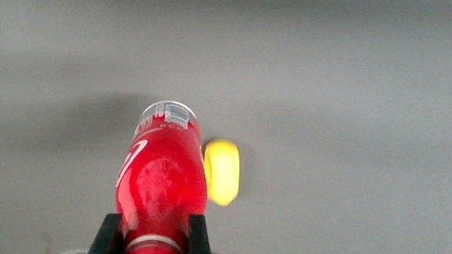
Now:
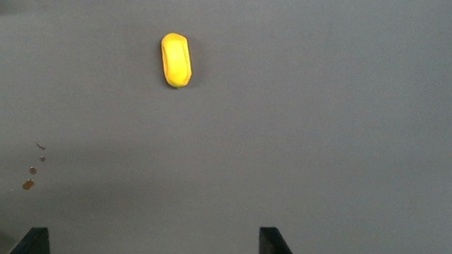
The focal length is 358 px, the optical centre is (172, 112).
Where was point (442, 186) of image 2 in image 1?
out of view
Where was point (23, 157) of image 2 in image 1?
[25, 246]
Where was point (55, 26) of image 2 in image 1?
[79, 110]
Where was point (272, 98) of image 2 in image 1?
[323, 219]
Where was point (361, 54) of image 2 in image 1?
[438, 183]
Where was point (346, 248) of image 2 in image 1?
out of view
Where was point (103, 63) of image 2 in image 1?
hidden
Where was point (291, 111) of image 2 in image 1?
[342, 234]
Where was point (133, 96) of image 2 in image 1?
hidden
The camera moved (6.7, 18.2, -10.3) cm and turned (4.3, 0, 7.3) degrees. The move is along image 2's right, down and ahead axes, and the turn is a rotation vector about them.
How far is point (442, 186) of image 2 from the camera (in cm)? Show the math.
Match in image 1: out of view, so can't triangulate
Estimated depth ≈ 63.1 cm
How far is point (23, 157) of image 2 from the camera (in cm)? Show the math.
Match in image 1: (25, 246)
Lens distortion: small
Corrected for the turn = (25, 246) rotated by (-4.3, 0, -7.3) degrees = (41, 296)
Shift in y = 296 - 157 = 139 px
Pixels from centre = 296 - 112 = 184 px
Depth = (focal length × move down - pixels from centre × move ahead) / shift = (358 × 18.2 - 184 × (-10.3)) / 139 = (6515.6 - (-1895.2)) / 139 = 8410.8 / 139 = 60.5 cm
